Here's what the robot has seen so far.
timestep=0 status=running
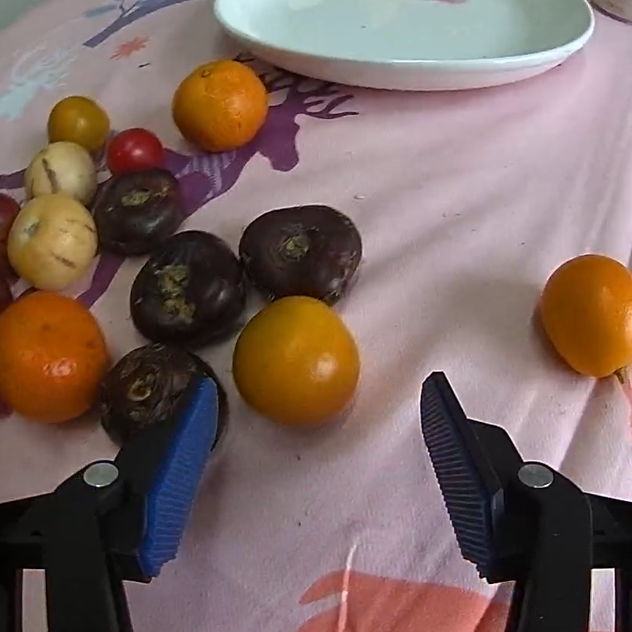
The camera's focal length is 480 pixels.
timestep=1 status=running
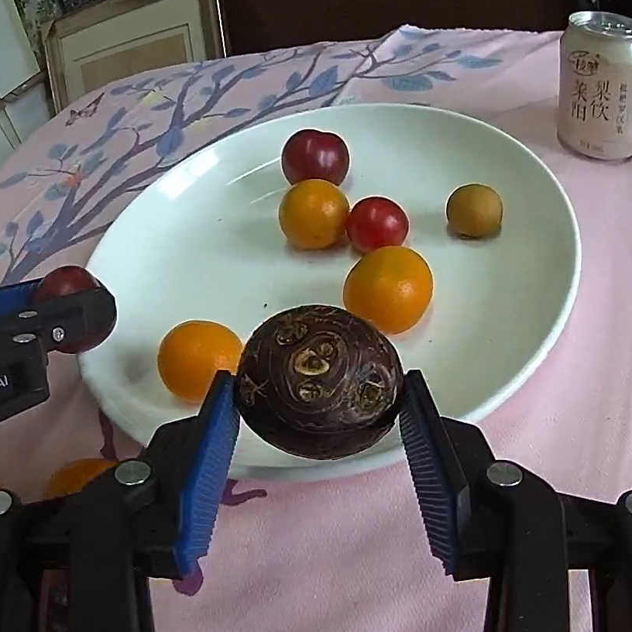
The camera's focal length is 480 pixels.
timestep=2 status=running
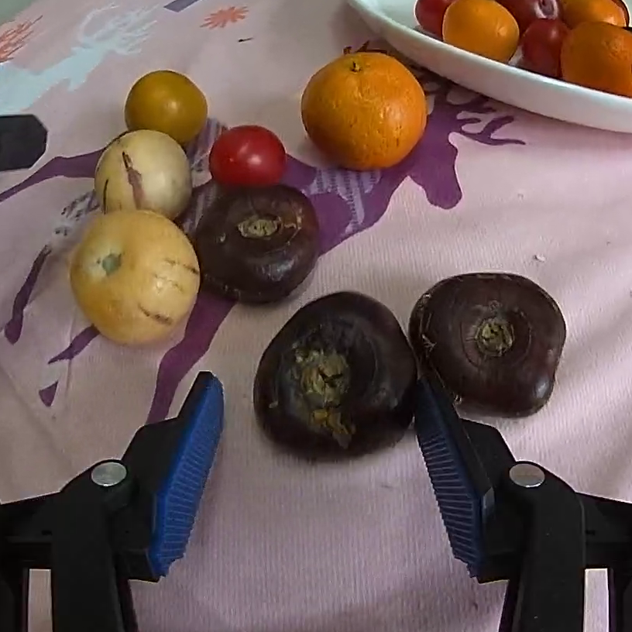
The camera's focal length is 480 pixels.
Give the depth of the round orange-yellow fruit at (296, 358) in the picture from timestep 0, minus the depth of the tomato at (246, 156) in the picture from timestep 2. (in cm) -3.4 cm
